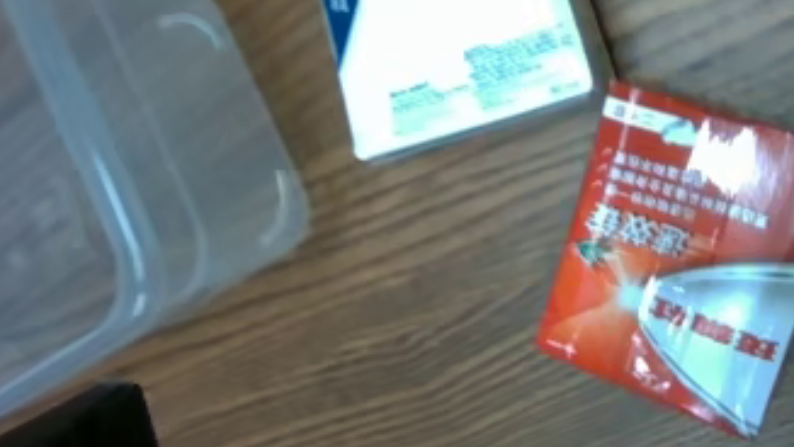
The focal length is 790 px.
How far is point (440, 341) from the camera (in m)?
0.288
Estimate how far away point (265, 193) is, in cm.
27.4
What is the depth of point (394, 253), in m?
0.292
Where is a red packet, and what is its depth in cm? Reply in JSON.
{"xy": [712, 193], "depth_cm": 22.2}
